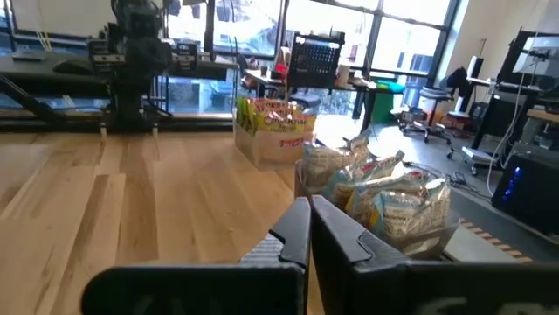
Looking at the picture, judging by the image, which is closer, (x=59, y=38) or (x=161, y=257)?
(x=161, y=257)

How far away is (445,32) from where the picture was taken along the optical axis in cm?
465.9

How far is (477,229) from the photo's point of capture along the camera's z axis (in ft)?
7.016

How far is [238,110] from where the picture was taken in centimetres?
66.3

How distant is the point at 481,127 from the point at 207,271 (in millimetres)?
4395

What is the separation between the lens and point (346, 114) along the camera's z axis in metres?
4.815

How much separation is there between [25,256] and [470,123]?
5697 mm

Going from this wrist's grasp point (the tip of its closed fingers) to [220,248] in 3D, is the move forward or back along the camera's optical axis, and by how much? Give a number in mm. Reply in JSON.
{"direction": "forward", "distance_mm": 238}

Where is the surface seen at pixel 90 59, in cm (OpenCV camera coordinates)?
(-32.0, -16.4, 46.1)

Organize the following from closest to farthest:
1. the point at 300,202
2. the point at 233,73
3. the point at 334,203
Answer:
the point at 300,202, the point at 334,203, the point at 233,73

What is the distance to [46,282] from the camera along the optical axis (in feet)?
0.888

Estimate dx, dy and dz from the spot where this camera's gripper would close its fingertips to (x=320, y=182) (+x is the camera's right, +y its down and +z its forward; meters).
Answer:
(0.038, 0.014, 0.277)

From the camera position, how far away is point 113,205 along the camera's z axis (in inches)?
15.70

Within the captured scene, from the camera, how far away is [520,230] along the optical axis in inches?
86.97

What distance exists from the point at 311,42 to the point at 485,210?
2.103 meters

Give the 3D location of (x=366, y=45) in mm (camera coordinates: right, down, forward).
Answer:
(1227, -1699, 4254)

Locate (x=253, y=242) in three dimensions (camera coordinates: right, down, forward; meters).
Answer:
(-0.040, 0.108, 0.366)

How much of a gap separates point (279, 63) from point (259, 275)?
110.11 inches

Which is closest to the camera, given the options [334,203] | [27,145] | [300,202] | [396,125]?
[300,202]

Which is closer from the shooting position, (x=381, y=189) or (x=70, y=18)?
(x=381, y=189)

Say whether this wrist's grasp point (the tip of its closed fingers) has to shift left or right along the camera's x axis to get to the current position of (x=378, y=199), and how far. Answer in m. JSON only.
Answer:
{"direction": "right", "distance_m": 0.082}

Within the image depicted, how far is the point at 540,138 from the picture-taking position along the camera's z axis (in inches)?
105.25

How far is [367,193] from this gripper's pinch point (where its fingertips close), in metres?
0.208

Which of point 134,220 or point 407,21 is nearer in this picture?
point 134,220

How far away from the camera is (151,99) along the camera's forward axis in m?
0.734

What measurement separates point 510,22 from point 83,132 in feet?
18.197

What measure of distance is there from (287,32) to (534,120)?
2876 mm
